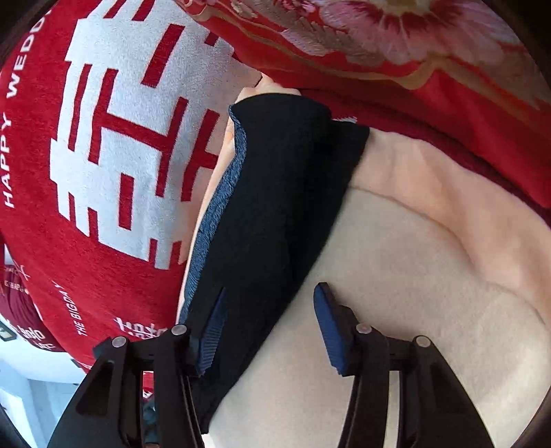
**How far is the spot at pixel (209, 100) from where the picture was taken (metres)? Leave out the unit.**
0.176

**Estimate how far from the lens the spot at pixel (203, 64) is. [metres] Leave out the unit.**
0.148

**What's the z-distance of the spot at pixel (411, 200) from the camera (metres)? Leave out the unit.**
0.075

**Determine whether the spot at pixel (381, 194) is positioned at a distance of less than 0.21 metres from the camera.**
Yes

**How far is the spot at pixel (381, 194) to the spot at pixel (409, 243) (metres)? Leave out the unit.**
0.027

